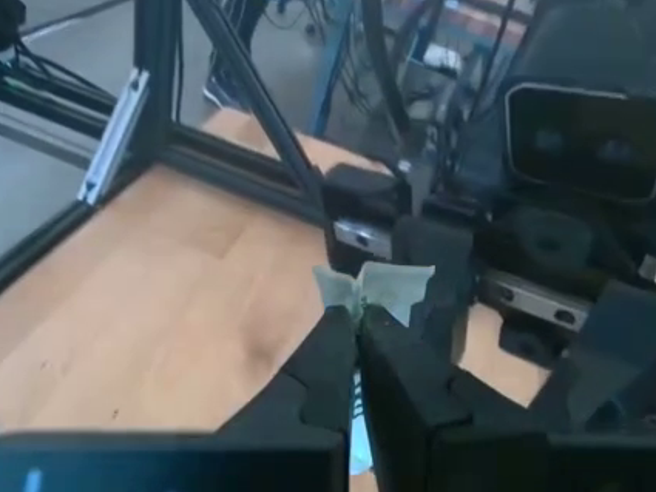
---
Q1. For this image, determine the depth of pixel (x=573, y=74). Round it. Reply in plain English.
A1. Pixel (x=573, y=74) sits 15cm from the camera.

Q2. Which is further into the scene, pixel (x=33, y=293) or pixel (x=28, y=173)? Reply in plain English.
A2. Between pixel (x=33, y=293) and pixel (x=28, y=173), the one lying at greater depth is pixel (x=28, y=173).

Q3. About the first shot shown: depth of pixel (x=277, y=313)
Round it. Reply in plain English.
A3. Pixel (x=277, y=313) sits 47cm from the camera.

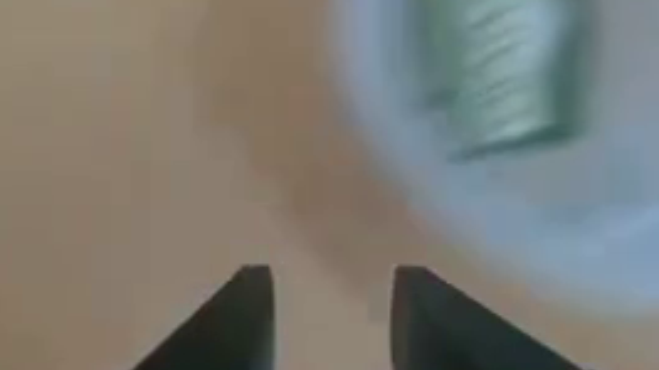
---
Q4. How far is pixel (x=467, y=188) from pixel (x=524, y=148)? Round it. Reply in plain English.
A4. distance from pixel (x=467, y=188) to pixel (x=524, y=148) is roughly 2cm

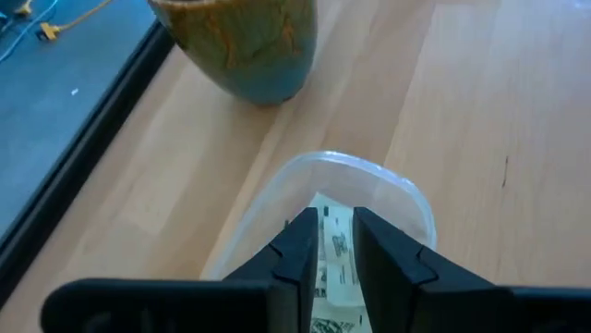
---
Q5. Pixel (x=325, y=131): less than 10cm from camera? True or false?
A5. false

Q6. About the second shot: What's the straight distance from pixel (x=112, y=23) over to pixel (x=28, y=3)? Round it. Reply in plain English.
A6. Measured in 3D, the distance from pixel (x=112, y=23) to pixel (x=28, y=3) is 2cm.

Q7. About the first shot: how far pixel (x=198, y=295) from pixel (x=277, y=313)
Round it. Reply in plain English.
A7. Pixel (x=198, y=295) and pixel (x=277, y=313) sit about 8cm from each other.

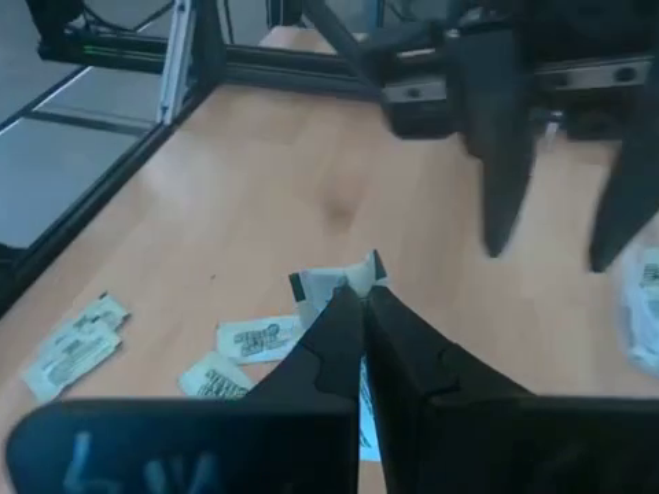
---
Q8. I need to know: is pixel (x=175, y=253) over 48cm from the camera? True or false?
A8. false

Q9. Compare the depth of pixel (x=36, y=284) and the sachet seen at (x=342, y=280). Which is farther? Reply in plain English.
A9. Comparing pixel (x=36, y=284) with the sachet seen at (x=342, y=280), the object at greater depth is pixel (x=36, y=284).

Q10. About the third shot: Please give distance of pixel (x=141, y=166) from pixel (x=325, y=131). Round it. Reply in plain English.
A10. The distance from pixel (x=141, y=166) to pixel (x=325, y=131) is 16cm.

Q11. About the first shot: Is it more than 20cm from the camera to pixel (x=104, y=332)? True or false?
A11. true

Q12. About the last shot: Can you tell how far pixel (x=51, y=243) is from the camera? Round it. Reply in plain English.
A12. The scene depth at pixel (x=51, y=243) is 38cm.

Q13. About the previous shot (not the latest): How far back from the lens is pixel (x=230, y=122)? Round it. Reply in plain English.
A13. Relative to the camera, pixel (x=230, y=122) sits at a depth of 25cm.

